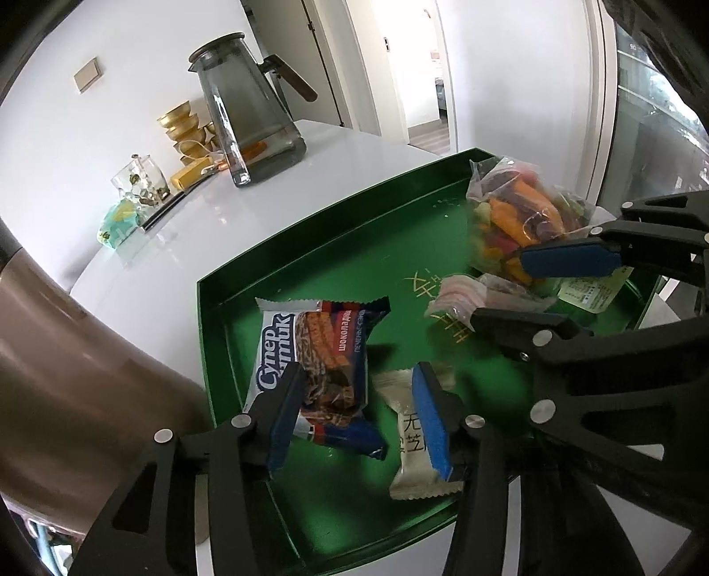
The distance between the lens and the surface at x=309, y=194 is 0.316 m.
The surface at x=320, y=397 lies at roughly 0.127 m from the camera.
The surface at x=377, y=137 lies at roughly 0.401 m from the camera.
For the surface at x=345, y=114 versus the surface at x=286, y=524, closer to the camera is the surface at x=286, y=524.
